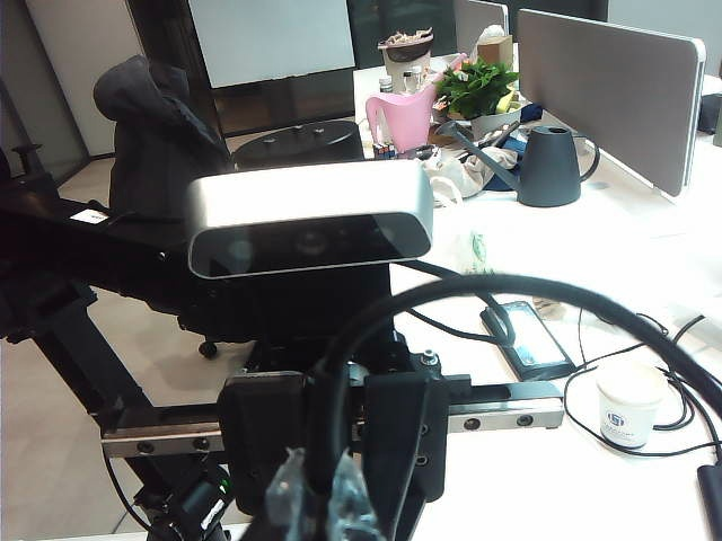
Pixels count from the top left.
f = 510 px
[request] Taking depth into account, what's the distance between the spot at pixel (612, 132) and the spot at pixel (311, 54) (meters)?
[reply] 3.49 m
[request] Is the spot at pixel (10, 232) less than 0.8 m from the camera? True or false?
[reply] true
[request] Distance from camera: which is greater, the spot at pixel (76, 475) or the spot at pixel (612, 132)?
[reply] the spot at pixel (76, 475)
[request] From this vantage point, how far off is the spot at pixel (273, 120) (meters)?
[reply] 4.69 m
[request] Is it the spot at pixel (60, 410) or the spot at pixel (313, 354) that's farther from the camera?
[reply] the spot at pixel (60, 410)
